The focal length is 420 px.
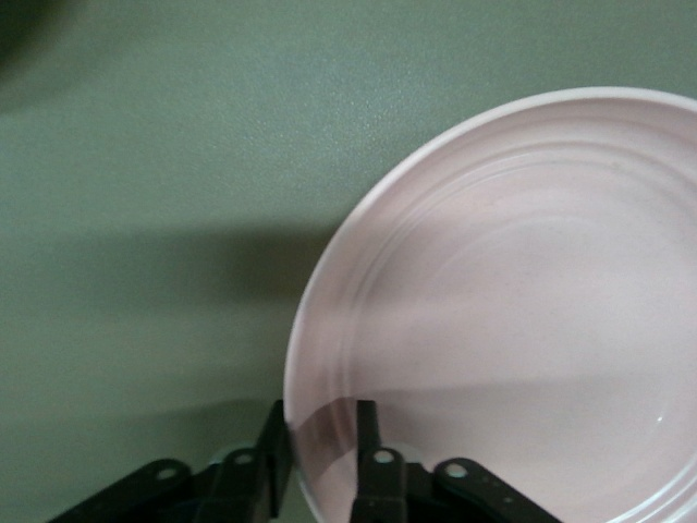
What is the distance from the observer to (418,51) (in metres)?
0.14

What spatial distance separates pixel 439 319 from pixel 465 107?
0.08 meters

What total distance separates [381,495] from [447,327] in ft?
0.23

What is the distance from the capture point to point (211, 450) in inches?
6.47

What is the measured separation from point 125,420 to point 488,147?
16.4cm

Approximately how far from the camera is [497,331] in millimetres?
154

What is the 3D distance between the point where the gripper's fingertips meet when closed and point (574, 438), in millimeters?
98

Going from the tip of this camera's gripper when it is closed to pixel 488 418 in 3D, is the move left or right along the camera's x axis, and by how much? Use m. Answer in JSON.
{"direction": "right", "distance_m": 0.062}

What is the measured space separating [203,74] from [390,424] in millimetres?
141

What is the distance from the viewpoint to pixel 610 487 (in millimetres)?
168

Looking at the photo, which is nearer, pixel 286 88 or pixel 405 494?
pixel 405 494

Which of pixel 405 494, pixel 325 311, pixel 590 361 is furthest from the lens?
pixel 590 361

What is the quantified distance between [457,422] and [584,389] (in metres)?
0.05

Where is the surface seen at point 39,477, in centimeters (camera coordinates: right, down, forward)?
(-12.1, 8.2, 16.2)

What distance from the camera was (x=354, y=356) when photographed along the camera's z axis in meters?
0.15

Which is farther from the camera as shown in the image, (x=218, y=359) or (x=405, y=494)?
(x=218, y=359)

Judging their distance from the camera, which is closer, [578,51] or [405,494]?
[405,494]

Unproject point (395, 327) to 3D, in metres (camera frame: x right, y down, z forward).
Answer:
(0.016, 0.022, 0.151)

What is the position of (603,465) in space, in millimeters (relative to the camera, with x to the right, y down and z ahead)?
(101, 80, 167)

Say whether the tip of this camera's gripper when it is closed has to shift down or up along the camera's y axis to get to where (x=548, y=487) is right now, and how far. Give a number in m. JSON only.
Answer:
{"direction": "down", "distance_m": 0.026}

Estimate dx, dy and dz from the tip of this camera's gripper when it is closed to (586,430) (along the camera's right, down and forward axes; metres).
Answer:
(0.103, 0.003, 0.000)

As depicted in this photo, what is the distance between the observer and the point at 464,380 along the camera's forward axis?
157mm

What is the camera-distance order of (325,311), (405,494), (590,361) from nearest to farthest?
(405,494) < (325,311) < (590,361)

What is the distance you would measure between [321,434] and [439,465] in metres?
0.05

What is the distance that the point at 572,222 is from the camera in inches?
5.93

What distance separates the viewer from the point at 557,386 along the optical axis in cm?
16.1

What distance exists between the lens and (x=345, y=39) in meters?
0.14
